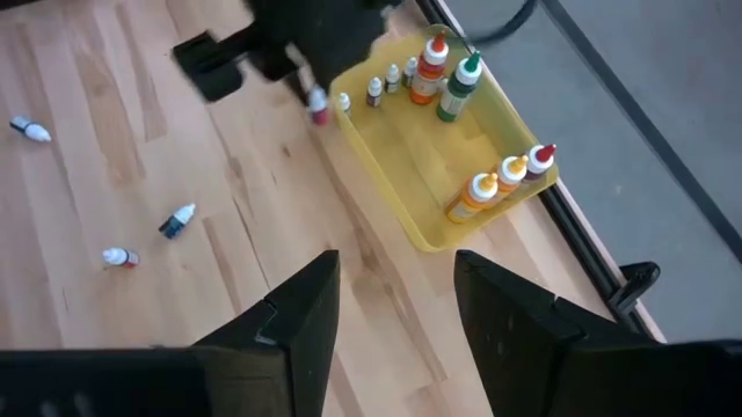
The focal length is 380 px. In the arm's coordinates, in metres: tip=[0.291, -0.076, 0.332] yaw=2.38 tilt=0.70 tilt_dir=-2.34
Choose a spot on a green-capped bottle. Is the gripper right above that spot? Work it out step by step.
Green-capped bottle: pixel (465, 77)
Where the gripper would land: (373, 322)
Error right in the picture: about 0.104 m
Error up in the picture: about 0.268 m
Picture right, in the arm's axes = (cos(yaw), sin(yaw)) = (cos(2.38), sin(2.38)) = (-0.724, 0.690)
Picture up, in the arm's axes = (-sin(yaw), cos(yaw)) = (-0.690, -0.724)
Move = error right * picture right + error up * picture up = 0.104 * (-0.724, 0.690) + 0.268 * (-0.690, -0.724) = (-0.260, -0.122) m
Goal = tip + move = (0.291, -0.076) + (-0.260, -0.122) = (0.031, -0.198) m
Length of the move = sqrt((-0.260)^2 + (-0.122)^2) = 0.287 m
Lined up (within 0.02 m)? 0.287 >= 0.02, so no
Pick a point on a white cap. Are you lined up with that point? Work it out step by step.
White cap: pixel (375, 85)
Where the gripper would land: (373, 322)
Error right in the picture: about 0.001 m
Error up in the picture: about 0.291 m
Picture right, in the arm's axes = (cos(yaw), sin(yaw)) = (cos(2.38), sin(2.38)) = (-0.724, 0.690)
Picture up, in the arm's axes = (-sin(yaw), cos(yaw)) = (-0.690, -0.724)
Move = error right * picture right + error up * picture up = 0.001 * (-0.724, 0.690) + 0.291 * (-0.690, -0.724) = (-0.202, -0.210) m
Goal = tip + move = (0.291, -0.076) + (-0.202, -0.210) = (0.089, -0.286) m
Length of the move = sqrt((-0.202)^2 + (-0.210)^2) = 0.291 m
Lined up (within 0.02 m)? 0.291 >= 0.02, so no
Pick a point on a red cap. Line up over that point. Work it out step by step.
Red cap: pixel (545, 152)
Where the gripper would land: (373, 322)
Error right in the picture: about 0.180 m
Error up in the picture: about 0.169 m
Picture right, in the arm's axes = (cos(yaw), sin(yaw)) = (cos(2.38), sin(2.38)) = (-0.724, 0.690)
Picture up, in the arm's axes = (-sin(yaw), cos(yaw)) = (-0.690, -0.724)
Move = error right * picture right + error up * picture up = 0.180 * (-0.724, 0.690) + 0.169 * (-0.690, -0.724) = (-0.247, 0.002) m
Goal = tip + move = (0.291, -0.076) + (-0.247, 0.002) = (0.044, -0.074) m
Length of the move = sqrt((-0.247)^2 + 0.002^2) = 0.247 m
Lined up before moving (within 0.02 m)? 0.247 >= 0.02, so no
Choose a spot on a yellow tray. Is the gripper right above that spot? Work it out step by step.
Yellow tray: pixel (423, 154)
Where the gripper would land: (373, 322)
Error right in the picture: about 0.067 m
Error up in the picture: about 0.214 m
Picture right, in the arm's axes = (cos(yaw), sin(yaw)) = (cos(2.38), sin(2.38)) = (-0.724, 0.690)
Picture up, in the arm's axes = (-sin(yaw), cos(yaw)) = (-0.690, -0.724)
Move = error right * picture right + error up * picture up = 0.067 * (-0.724, 0.690) + 0.214 * (-0.690, -0.724) = (-0.196, -0.109) m
Goal = tip + move = (0.291, -0.076) + (-0.196, -0.109) = (0.095, -0.185) m
Length of the move = sqrt((-0.196)^2 + (-0.109)^2) = 0.224 m
Lined up (within 0.02 m)? 0.224 >= 0.02, so no
